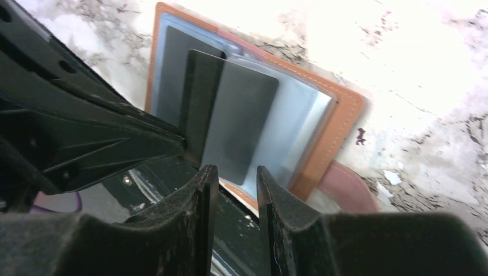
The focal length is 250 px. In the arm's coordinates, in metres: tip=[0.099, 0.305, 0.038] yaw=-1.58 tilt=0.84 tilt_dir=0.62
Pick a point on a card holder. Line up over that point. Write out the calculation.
Card holder: pixel (324, 144)
Going straight down, the gripper lands at: (253, 162)
Gap right in the image ~ 0.044 m
Gap up in the image ~ 0.017 m
Image right, in the arm's axes = (cos(yaw), sin(yaw)) = (cos(-1.58), sin(-1.58)) = (-0.009, -1.000)
Image up, in the arm's axes = (-sin(yaw), cos(yaw)) = (1.000, -0.009)
Move = gap right * image right + gap up * image up = 0.044 * (-0.009, -1.000) + 0.017 * (1.000, -0.009) = (0.017, -0.044) m
New position = tip + move = (0.099, 0.305) + (0.017, -0.044) = (0.116, 0.261) m
Length of the move = sqrt(0.017**2 + (-0.044)**2) = 0.047 m
Lined up to begin with (within 0.02 m)? 0.047 >= 0.02, so no
